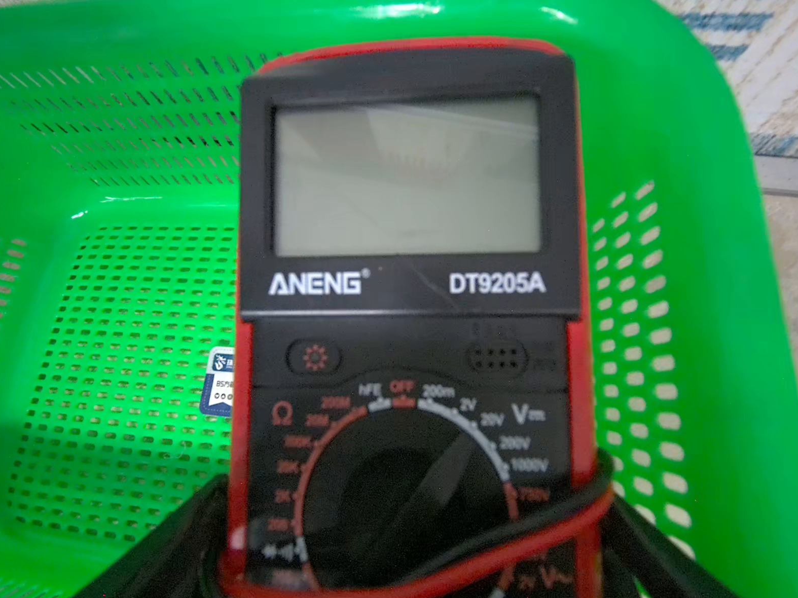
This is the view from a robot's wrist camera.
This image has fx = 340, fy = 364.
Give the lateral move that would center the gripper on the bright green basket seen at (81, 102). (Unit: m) left: 0.164 m
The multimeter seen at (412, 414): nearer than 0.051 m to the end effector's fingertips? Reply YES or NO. YES
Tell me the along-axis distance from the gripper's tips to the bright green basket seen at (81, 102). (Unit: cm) 13.1 cm
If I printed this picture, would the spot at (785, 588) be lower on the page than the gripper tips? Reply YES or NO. YES
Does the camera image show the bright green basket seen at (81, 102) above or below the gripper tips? above
